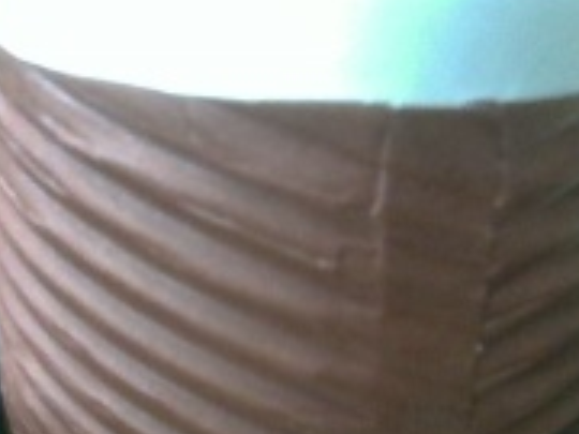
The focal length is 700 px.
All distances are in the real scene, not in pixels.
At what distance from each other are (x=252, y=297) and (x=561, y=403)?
1.16 inches

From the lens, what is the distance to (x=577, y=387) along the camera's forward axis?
2.40 inches

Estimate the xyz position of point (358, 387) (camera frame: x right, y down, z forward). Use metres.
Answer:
(0.005, 0.013, 0.052)

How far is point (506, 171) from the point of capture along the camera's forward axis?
0.049 metres

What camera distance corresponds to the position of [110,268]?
52mm

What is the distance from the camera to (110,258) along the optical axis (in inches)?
2.04

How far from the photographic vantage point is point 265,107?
4.6 cm

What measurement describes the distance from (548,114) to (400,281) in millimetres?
15

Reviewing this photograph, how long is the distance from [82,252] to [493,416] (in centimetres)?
3.5

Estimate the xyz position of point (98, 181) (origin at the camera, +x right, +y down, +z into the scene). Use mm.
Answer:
(-14, -3, 50)

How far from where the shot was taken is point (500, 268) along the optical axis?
0.052 m

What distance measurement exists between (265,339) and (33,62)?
27 millimetres

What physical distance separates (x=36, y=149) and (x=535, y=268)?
0.039 m

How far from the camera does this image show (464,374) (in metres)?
0.053

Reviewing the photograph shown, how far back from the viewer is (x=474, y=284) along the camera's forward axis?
0.051 metres

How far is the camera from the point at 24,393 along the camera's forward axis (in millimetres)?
63

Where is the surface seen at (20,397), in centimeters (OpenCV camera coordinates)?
(-2.5, 1.7, 6.3)
